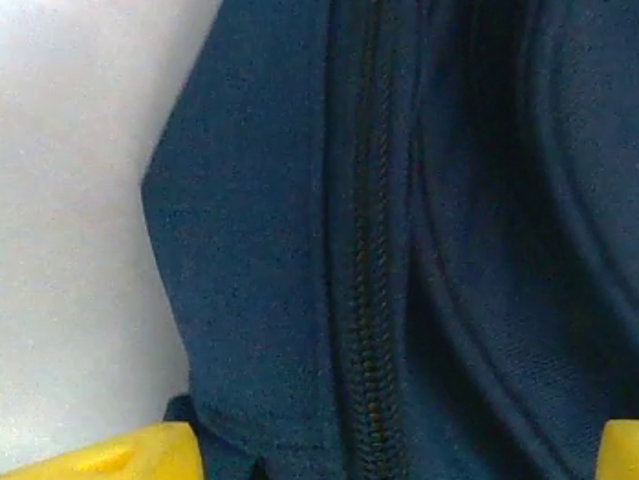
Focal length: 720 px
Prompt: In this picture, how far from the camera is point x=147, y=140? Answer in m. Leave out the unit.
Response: 0.149

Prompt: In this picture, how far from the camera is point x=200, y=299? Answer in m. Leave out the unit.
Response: 0.127

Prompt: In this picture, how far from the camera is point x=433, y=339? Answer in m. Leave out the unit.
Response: 0.149

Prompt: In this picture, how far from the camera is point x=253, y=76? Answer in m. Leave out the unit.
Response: 0.116

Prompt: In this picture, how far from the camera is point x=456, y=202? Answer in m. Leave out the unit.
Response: 0.150

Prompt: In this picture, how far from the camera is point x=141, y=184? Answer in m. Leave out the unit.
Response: 0.150

